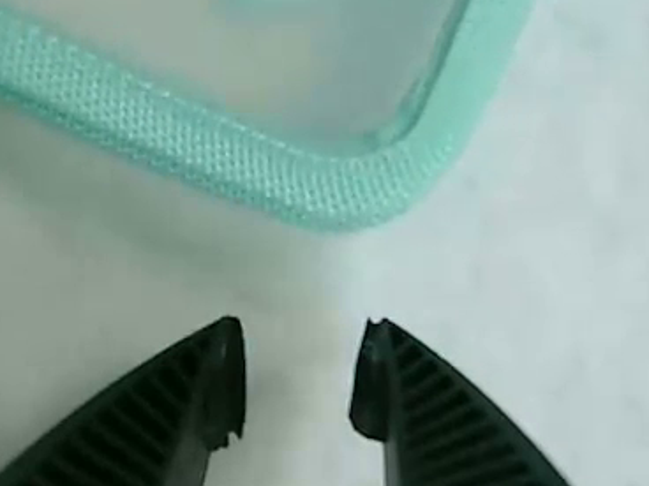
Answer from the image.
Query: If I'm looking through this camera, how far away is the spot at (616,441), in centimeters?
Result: 18.4
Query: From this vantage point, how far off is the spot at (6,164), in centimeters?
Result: 16.2
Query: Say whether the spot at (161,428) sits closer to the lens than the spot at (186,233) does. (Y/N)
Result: Y
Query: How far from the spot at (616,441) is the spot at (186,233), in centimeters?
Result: 10.6
